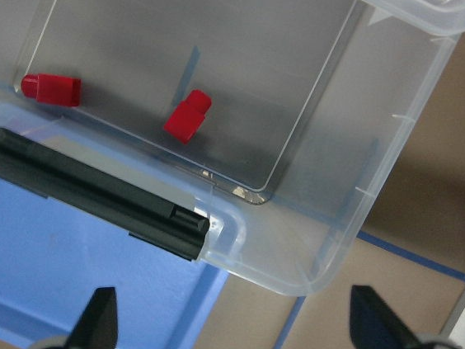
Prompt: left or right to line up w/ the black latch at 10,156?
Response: I'm going with left.

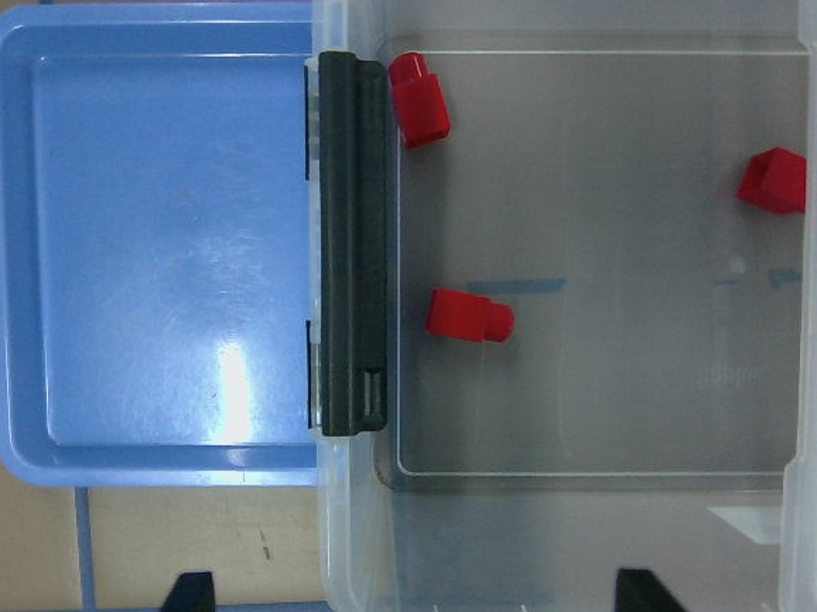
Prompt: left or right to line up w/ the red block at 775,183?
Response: I'm going with right.

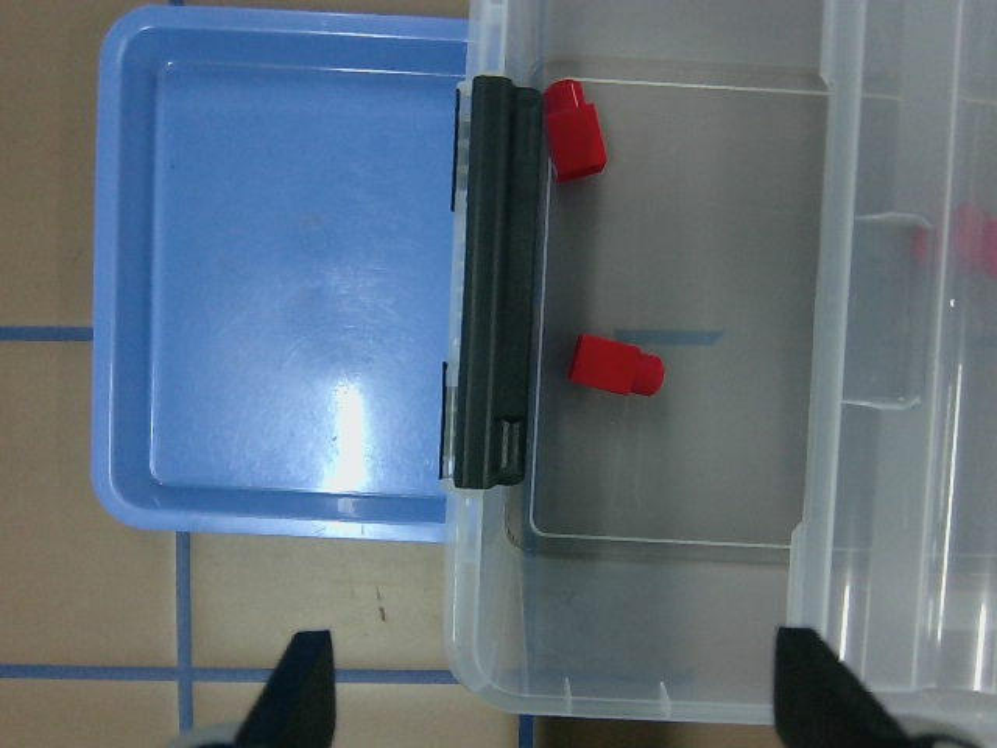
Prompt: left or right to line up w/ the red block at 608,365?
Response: I'm going with right.

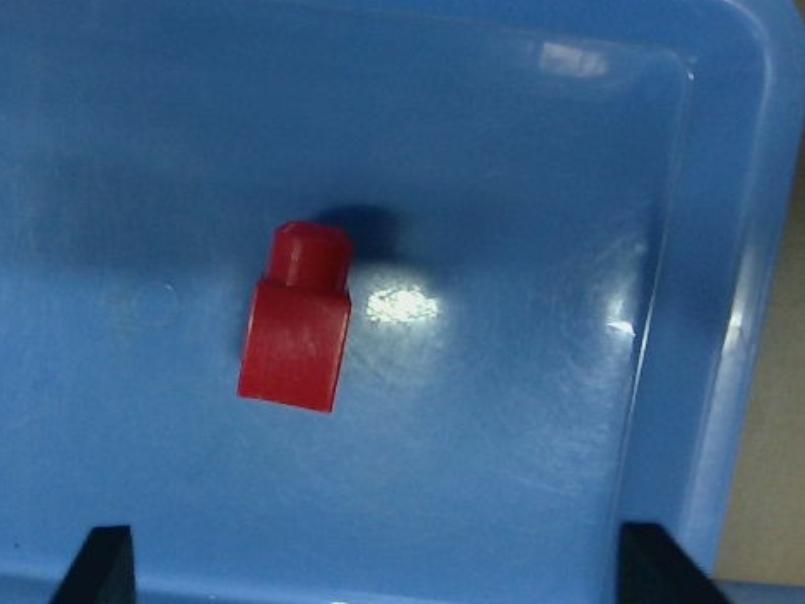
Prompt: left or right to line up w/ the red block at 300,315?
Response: I'm going with left.

